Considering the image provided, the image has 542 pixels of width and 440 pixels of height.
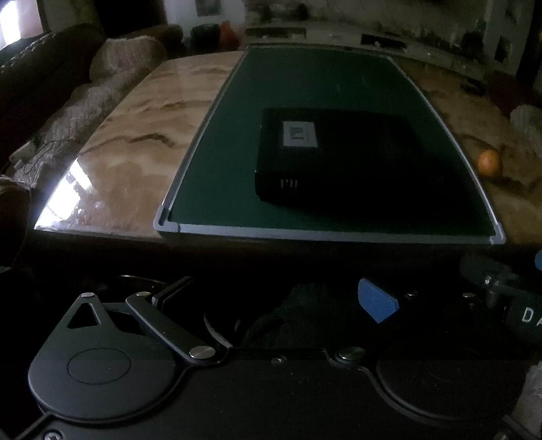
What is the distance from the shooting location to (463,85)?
74.2cm

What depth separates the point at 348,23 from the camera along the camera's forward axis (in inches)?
66.66

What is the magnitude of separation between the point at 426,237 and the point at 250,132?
0.358 meters

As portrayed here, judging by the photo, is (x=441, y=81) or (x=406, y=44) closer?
(x=441, y=81)

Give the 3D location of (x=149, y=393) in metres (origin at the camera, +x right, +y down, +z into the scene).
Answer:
(-0.028, 0.039, 0.042)

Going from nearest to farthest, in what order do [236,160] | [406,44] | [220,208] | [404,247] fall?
1. [404,247]
2. [220,208]
3. [236,160]
4. [406,44]

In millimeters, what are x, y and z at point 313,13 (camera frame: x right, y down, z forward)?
(335, -1792, 1667)

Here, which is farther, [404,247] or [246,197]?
[246,197]

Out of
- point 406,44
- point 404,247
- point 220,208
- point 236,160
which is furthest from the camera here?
point 406,44

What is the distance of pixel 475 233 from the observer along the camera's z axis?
31.6 centimetres

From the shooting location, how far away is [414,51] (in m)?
1.593

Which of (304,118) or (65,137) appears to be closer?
(304,118)

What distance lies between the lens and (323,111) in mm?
401

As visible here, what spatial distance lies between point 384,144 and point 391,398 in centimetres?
37.3

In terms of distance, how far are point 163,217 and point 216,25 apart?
2.175 m

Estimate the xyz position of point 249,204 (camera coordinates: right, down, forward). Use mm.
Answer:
(-37, -19, 359)

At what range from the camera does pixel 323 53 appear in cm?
76.2

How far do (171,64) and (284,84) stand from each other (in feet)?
1.824

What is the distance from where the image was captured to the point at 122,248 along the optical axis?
1.182 feet

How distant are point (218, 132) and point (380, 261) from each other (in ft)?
1.220

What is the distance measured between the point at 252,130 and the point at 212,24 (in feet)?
6.595

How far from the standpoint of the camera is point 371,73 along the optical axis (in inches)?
26.01

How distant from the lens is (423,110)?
0.535 meters
